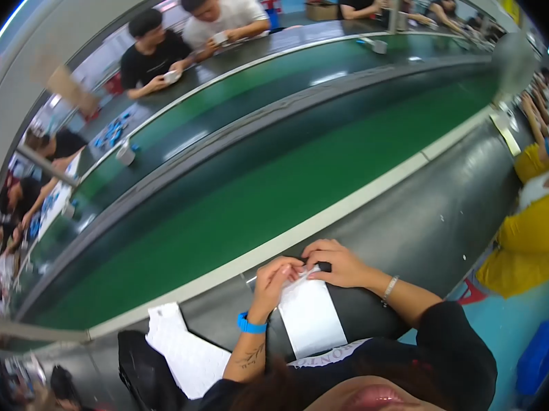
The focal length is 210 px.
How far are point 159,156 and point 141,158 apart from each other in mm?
82

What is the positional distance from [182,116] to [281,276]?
2.298 feet

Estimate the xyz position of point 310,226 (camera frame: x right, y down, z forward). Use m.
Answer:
(0.075, 0.044, 0.436)

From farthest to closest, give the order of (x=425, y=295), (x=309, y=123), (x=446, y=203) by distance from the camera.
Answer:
(x=309, y=123) → (x=446, y=203) → (x=425, y=295)

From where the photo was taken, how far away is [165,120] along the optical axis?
0.70 metres

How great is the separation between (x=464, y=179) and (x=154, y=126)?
1059 millimetres

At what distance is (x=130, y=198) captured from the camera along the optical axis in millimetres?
567

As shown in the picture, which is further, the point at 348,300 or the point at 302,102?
the point at 302,102

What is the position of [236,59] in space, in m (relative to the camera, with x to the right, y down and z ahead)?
(-0.224, -0.882, 1.036)

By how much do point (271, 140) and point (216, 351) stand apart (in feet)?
1.71

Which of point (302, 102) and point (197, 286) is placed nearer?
point (197, 286)

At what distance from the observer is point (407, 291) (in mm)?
312

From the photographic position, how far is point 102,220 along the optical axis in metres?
0.55

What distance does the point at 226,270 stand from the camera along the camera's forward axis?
43.0 centimetres

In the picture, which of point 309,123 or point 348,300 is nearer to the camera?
point 348,300

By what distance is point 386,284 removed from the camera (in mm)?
330

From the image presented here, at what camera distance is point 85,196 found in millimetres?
729

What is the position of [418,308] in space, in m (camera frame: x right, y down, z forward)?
(0.275, 0.191, 0.295)

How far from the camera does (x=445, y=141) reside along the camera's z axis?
45.0 cm

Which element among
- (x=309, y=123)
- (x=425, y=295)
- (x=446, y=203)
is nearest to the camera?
(x=425, y=295)

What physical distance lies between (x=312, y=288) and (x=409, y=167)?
1.201 ft

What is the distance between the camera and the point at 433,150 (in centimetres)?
44.6

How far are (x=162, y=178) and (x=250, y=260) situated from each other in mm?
371
